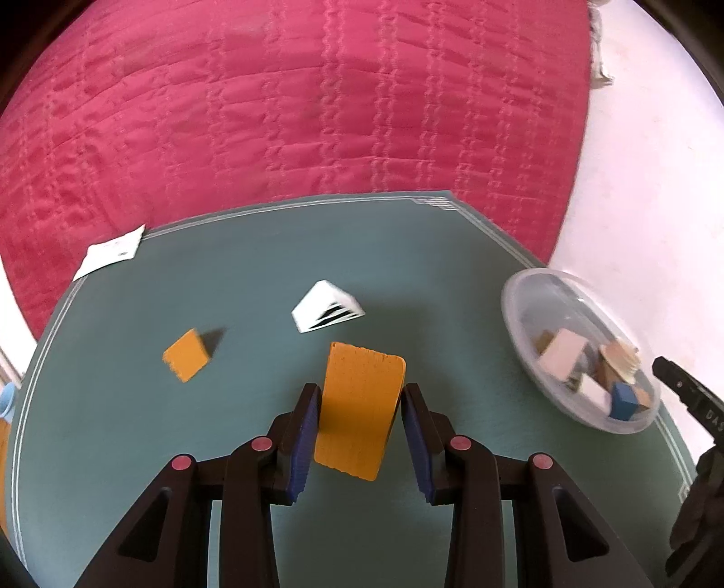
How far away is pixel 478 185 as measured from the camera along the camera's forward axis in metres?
0.57

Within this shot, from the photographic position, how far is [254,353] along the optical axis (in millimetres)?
221

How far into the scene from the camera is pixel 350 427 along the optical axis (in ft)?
0.36

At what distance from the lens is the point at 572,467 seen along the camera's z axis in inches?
5.95

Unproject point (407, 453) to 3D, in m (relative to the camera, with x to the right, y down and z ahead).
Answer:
(0.030, 0.090, 0.169)

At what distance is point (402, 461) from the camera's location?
0.540ft

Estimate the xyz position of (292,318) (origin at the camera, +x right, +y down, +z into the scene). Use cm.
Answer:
(-6.6, 0.0, 25.5)

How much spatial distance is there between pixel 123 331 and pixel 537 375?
400 millimetres

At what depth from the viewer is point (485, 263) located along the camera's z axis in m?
0.35

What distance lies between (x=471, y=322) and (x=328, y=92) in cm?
44.0

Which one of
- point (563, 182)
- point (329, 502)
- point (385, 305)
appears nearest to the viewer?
point (329, 502)

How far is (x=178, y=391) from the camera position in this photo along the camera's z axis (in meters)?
0.18

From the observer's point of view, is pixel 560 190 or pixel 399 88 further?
pixel 560 190

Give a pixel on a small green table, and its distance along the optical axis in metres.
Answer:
(136, 429), 0.153 metres

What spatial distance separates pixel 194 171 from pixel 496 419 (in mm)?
558

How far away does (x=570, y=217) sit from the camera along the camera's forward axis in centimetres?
70.6

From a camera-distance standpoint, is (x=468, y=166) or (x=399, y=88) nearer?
(x=399, y=88)

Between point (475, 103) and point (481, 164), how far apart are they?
150 millimetres
